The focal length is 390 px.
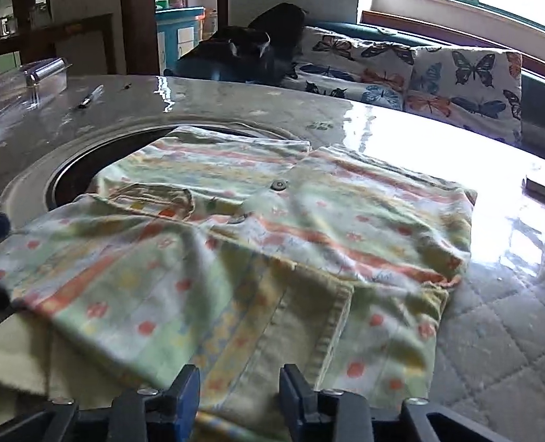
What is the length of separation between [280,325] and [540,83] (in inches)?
80.97

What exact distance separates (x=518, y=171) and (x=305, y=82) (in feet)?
4.793

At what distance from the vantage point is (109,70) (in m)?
2.654

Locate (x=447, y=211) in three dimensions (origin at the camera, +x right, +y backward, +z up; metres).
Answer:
(0.153, -0.315, 0.013)

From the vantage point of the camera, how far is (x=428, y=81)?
5.527ft

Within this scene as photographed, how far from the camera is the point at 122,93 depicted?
0.624 metres

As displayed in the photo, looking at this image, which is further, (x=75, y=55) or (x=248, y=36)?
(x=75, y=55)

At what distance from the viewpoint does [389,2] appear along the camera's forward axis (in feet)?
7.451

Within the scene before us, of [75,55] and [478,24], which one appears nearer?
[478,24]

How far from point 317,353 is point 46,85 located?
2.209 feet

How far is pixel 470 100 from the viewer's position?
1622 mm

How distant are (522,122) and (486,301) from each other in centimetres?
187.0

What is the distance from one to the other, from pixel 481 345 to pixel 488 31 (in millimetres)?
2671

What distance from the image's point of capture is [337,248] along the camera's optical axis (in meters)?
0.257

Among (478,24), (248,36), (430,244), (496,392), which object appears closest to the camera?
(496,392)

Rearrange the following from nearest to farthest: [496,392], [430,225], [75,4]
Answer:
[496,392] → [430,225] → [75,4]

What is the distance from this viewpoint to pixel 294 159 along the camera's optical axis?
38.7 cm

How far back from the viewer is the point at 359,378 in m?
0.171

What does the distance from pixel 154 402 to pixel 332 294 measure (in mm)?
135

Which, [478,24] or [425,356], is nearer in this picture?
[425,356]

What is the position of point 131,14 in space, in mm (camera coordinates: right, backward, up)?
(-957, -2383, 1537)

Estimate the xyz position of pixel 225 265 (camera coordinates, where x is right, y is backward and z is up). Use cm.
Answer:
(-2.6, -21.7, -2.5)

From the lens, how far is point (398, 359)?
175 mm
